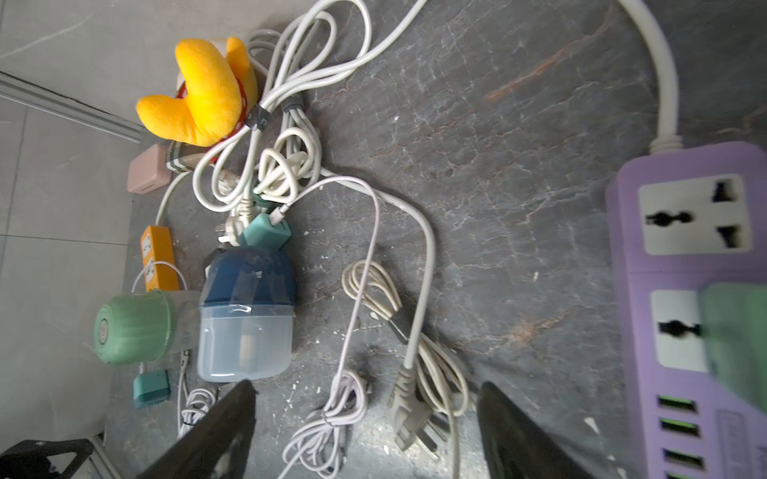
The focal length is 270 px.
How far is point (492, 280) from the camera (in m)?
0.200
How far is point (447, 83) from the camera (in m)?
0.235
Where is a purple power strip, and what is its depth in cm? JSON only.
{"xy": [667, 188], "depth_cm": 13.4}
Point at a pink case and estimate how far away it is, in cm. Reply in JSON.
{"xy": [150, 175], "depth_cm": 52.3}
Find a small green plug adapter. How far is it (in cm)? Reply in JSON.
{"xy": [150, 383], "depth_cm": 44.4}
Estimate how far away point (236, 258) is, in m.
0.255
